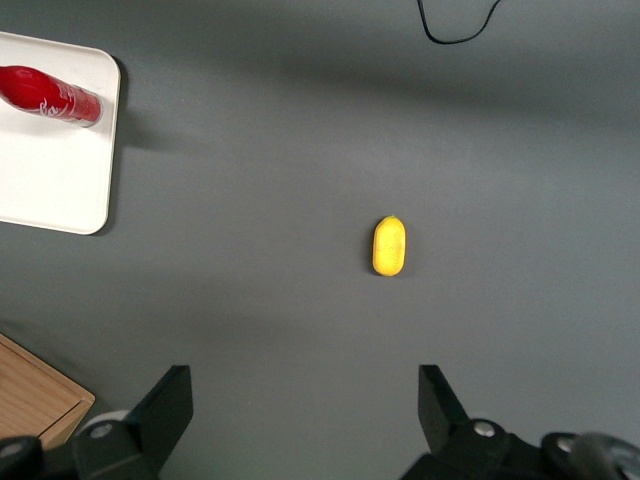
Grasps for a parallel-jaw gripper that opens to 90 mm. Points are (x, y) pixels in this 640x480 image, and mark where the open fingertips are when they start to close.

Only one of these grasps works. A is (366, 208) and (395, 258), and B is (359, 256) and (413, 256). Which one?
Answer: B

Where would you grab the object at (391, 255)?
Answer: [[365, 244], [407, 244]]

